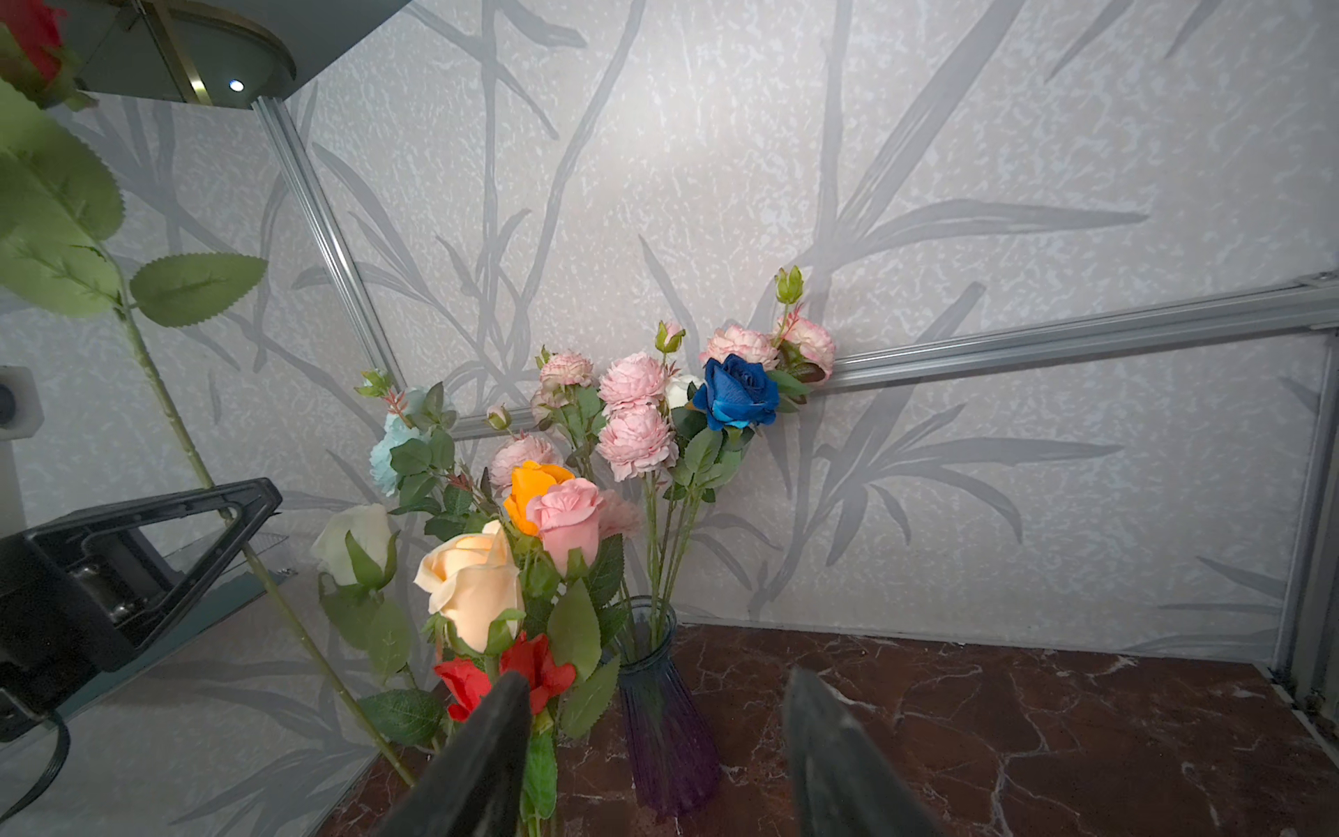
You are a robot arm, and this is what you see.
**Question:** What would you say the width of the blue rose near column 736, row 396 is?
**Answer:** 71 mm.

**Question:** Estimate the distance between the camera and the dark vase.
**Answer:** 520 mm.

